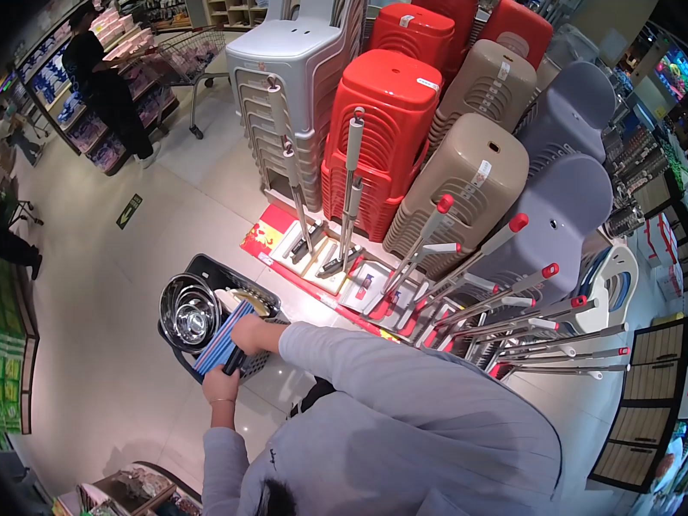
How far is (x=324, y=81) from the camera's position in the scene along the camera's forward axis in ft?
2.335

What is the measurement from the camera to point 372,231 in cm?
126.0

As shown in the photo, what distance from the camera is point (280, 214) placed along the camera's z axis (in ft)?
5.137

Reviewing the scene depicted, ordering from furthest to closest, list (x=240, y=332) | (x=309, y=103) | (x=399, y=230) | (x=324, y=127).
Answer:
(x=399, y=230)
(x=324, y=127)
(x=309, y=103)
(x=240, y=332)

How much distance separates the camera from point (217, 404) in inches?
17.43

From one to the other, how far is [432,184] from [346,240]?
375mm

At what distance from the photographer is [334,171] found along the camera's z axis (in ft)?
3.222

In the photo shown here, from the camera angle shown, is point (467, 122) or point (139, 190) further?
point (139, 190)

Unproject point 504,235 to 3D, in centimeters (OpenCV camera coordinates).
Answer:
(31.3, -4.6, 45.1)

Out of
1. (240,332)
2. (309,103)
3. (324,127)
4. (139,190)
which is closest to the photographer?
(240,332)

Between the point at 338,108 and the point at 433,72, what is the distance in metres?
0.325

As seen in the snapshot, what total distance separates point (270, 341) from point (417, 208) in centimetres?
67.8

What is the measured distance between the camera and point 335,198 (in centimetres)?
116.2

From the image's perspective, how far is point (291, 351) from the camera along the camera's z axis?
390 millimetres

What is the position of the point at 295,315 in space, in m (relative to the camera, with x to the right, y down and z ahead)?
(-0.265, 0.312, 1.410)

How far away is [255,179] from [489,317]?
1567mm

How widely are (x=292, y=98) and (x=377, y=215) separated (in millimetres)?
596

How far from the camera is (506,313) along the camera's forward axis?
1.024 meters

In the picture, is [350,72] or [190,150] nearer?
[350,72]

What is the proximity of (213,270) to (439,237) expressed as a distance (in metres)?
0.967

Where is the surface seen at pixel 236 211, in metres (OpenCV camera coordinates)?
(-0.671, -0.288, 1.552)

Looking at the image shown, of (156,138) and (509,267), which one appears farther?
(156,138)

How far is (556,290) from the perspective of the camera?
0.702 meters
